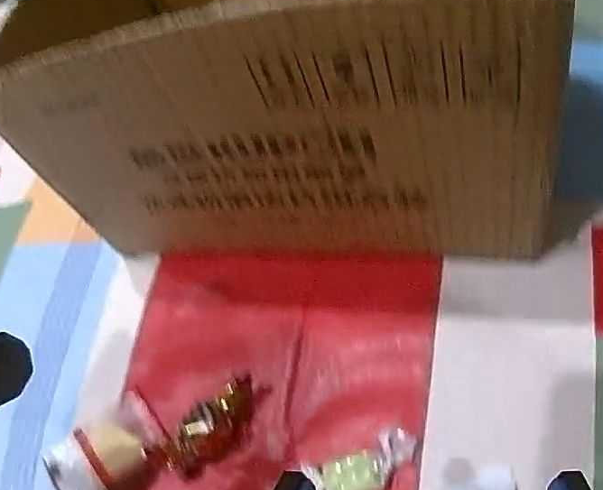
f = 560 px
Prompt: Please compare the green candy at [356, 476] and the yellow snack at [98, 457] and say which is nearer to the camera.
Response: The green candy sits closer.

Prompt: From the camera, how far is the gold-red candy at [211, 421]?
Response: Looks like 23.4 centimetres.

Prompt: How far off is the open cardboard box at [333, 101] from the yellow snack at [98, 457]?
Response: approx 19.0 centimetres

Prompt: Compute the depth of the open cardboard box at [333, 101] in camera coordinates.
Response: Maybe 17.6 centimetres.

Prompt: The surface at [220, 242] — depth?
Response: I'd say 28.2 centimetres.

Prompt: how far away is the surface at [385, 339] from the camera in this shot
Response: The depth is 24.6 centimetres.

